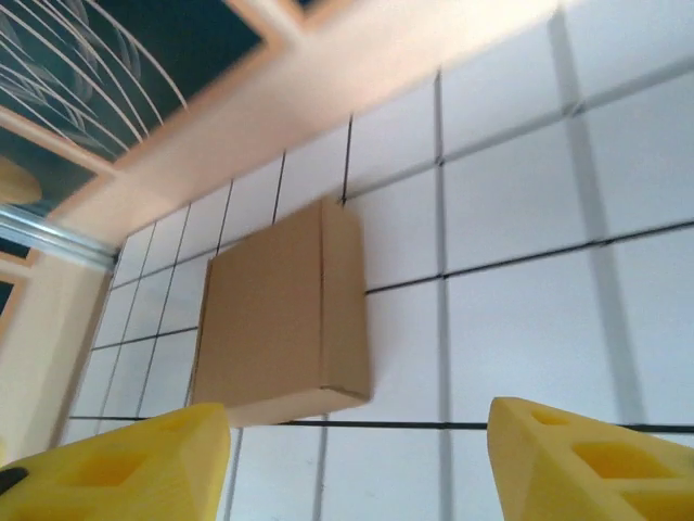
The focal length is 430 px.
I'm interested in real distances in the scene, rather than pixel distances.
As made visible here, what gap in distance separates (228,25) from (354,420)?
0.336 m

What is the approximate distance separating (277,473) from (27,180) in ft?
1.840

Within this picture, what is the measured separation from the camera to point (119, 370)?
1.891 ft

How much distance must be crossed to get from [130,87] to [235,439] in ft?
1.179

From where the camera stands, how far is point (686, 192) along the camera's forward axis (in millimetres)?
227

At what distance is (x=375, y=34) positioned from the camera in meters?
0.355

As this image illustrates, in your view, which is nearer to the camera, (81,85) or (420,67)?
(420,67)

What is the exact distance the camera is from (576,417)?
78 millimetres

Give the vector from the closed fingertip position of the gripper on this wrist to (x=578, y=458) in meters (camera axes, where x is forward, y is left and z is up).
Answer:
(-0.028, -0.033, 0.005)

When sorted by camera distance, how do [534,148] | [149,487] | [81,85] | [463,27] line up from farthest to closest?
[81,85] → [463,27] → [534,148] → [149,487]

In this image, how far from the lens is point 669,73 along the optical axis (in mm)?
255

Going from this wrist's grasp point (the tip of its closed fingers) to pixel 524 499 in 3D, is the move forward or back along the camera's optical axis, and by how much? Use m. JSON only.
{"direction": "back", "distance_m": 0.018}

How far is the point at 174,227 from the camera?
633 millimetres

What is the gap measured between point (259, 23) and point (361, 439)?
338 mm

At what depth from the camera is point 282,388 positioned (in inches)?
11.62

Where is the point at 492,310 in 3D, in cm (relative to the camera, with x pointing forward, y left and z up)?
(27.3, -9.3, -2.9)

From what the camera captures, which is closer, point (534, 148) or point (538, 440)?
point (538, 440)

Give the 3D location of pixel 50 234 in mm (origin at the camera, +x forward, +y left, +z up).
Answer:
(723, 505, 51)

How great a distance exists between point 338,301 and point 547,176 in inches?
6.52

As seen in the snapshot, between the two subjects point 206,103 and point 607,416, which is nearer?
point 607,416

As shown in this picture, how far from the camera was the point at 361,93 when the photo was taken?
0.415 meters

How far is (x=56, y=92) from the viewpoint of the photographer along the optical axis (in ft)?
1.465

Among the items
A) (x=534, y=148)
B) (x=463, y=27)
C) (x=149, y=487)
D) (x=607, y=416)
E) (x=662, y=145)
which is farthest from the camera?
(x=463, y=27)

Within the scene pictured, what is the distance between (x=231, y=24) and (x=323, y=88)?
0.321ft

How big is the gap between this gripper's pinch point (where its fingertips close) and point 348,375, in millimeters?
205

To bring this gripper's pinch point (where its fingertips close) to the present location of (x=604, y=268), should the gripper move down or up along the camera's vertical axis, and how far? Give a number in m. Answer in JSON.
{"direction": "up", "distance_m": 0.032}

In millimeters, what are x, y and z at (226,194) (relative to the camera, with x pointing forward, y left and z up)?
(564, 159, 92)
